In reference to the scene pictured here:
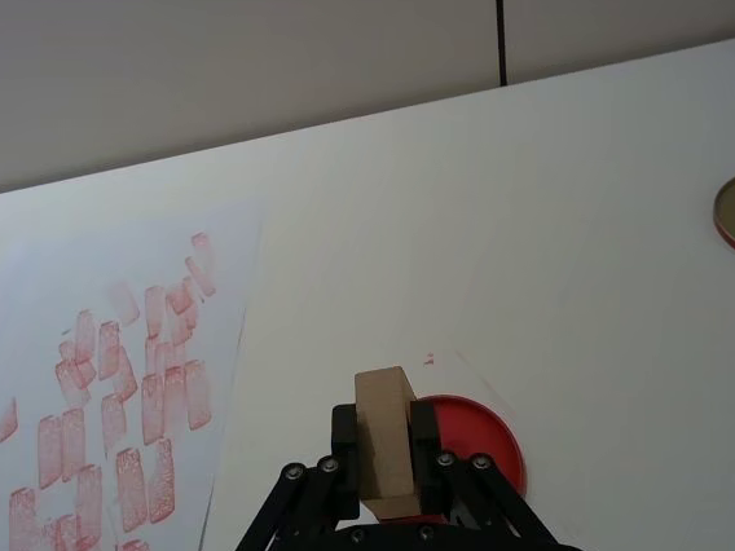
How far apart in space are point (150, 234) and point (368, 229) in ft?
0.53

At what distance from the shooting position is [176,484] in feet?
0.80

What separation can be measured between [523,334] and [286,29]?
0.816 ft

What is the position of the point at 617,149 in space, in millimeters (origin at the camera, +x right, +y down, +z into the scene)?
(150, -75, 303)

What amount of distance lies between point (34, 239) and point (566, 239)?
380 millimetres

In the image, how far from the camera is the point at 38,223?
0.40 meters

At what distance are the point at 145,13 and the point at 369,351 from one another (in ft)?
0.86

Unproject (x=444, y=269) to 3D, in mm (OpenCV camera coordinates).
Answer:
(43, -3, 283)

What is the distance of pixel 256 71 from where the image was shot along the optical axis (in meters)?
0.36

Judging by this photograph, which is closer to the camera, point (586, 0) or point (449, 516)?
point (449, 516)

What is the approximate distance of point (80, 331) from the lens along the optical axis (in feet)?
1.05

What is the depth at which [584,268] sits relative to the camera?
0.26 meters

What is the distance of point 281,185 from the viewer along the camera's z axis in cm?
35.8

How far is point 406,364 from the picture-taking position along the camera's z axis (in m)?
0.25

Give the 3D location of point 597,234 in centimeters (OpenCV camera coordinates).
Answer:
(12.3, -2.2, 27.3)

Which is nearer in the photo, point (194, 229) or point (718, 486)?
point (718, 486)

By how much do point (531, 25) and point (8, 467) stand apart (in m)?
0.41

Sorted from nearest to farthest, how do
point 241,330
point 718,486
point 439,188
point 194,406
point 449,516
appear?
point 449,516, point 718,486, point 194,406, point 241,330, point 439,188

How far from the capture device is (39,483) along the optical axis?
10.30 inches

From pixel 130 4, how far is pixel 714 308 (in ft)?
1.24

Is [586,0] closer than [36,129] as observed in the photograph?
Yes

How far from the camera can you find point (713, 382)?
0.21 m

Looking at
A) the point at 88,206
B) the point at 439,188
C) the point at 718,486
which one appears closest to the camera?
the point at 718,486
